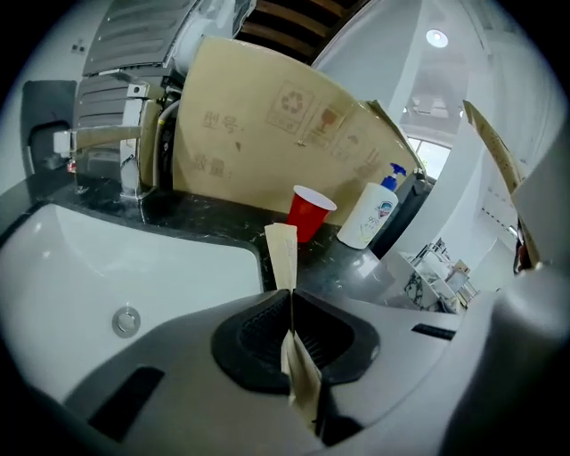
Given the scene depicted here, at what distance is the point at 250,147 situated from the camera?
0.637 feet

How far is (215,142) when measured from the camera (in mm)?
179

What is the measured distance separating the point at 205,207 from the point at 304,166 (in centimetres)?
18.5

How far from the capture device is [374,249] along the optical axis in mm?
1082

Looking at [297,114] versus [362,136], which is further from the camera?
[362,136]

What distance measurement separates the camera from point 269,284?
143 mm

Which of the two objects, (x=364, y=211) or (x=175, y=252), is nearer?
(x=175, y=252)

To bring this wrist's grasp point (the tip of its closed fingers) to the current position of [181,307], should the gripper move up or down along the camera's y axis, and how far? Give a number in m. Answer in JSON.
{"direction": "down", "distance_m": 0.022}

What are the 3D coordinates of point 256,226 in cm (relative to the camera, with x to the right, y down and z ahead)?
(-4.8, 0.2, 21.3)

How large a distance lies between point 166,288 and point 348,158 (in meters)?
0.33

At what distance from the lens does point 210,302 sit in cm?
10.9

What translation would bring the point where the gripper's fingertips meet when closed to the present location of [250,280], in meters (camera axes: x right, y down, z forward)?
(-0.049, 0.010, 0.036)

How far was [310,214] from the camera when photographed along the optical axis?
0.19m

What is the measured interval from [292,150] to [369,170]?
17.1 centimetres

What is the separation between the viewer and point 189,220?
6.66 inches

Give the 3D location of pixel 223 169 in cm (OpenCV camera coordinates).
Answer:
(-10.9, -9.7, 21.1)

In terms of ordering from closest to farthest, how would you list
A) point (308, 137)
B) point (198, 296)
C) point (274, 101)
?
1. point (198, 296)
2. point (274, 101)
3. point (308, 137)

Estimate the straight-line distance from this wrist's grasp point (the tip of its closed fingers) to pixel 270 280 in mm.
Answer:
46

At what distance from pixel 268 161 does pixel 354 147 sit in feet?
0.52

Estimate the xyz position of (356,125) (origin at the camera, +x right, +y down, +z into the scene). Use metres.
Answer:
(0.121, -0.172, 0.182)

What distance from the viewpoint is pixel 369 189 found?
0.23 m

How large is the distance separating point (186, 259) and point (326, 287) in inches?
7.04

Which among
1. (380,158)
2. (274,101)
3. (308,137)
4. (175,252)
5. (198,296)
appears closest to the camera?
(198,296)

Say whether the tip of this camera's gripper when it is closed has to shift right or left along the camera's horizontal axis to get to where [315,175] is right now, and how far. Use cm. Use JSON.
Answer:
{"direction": "right", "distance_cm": 4.8}

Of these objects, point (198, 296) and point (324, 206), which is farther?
point (324, 206)

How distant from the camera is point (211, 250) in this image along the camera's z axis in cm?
15.5

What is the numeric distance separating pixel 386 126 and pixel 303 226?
247 millimetres
